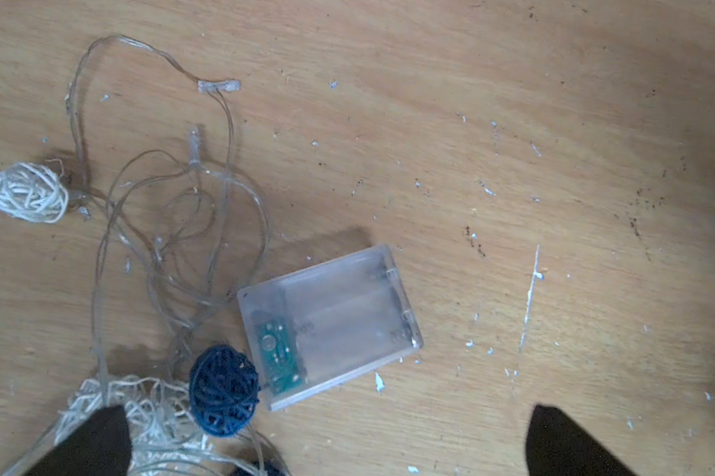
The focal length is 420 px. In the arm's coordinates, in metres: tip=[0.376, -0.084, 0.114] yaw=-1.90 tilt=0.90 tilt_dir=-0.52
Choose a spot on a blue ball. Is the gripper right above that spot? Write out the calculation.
Blue ball: at (221, 388)
Going straight down, the gripper lands at: (263, 405)
Error right in the image ~ -0.020 m
Error up in the image ~ 0.007 m
Image right, in the arm's axes = (cos(yaw), sin(yaw)) = (cos(-1.90), sin(-1.90)) = (-0.323, -0.946)
Image up, in the arm's axes = (-sin(yaw), cos(yaw)) = (0.946, -0.323)
Move = error right * image right + error up * image up = -0.020 * (-0.323, -0.946) + 0.007 * (0.946, -0.323) = (0.013, 0.017) m
Target = tip + move = (0.376, -0.084) + (0.013, 0.017) = (0.389, -0.067) m
Distance to move = sqrt(0.013**2 + 0.017**2) = 0.021 m
Lined up (within 0.02 m)? 0.021 >= 0.02, so no
